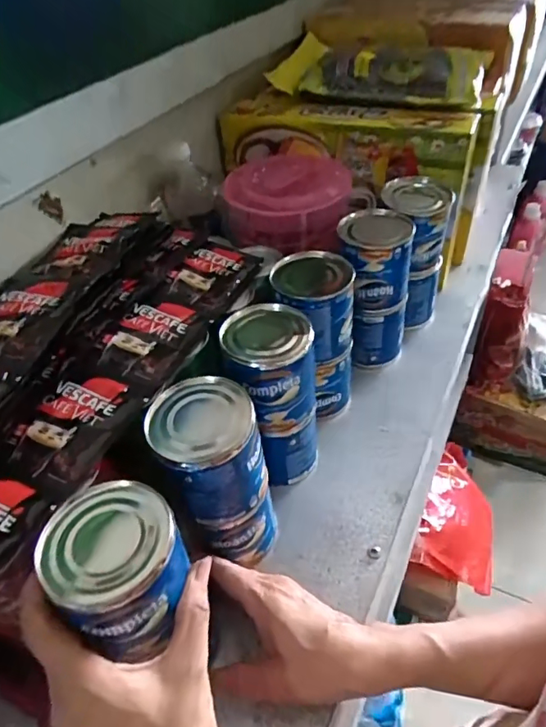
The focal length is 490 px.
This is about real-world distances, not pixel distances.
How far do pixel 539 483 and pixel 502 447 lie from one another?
17.3 cm

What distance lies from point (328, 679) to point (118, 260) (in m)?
0.344

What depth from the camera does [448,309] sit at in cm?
64.2

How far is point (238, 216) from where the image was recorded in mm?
538

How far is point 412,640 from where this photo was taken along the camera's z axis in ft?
1.060

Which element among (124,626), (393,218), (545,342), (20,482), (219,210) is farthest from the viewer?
(545,342)

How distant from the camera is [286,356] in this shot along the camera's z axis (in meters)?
0.363

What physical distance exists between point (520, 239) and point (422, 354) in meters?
1.676

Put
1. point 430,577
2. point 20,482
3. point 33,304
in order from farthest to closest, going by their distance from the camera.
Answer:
point 430,577 > point 33,304 > point 20,482

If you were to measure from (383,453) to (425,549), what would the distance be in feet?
1.835

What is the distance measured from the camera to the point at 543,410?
137.2cm

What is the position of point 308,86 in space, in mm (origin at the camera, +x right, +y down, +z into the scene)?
(43, -337, 599)

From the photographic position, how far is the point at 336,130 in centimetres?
56.8

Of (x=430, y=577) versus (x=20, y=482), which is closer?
(x=20, y=482)

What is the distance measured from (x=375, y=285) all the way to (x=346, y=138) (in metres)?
0.201

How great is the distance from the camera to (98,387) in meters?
0.355

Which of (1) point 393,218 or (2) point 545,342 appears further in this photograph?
(2) point 545,342

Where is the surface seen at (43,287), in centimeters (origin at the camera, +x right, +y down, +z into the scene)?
(-17.7, -5.9, 38.2)

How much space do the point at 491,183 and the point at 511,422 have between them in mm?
795

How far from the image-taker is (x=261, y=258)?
472mm

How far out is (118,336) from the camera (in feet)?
1.263

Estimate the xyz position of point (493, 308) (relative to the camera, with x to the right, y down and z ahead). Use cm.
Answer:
(55.5, -13.9, 123.9)

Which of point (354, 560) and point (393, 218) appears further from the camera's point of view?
point (393, 218)
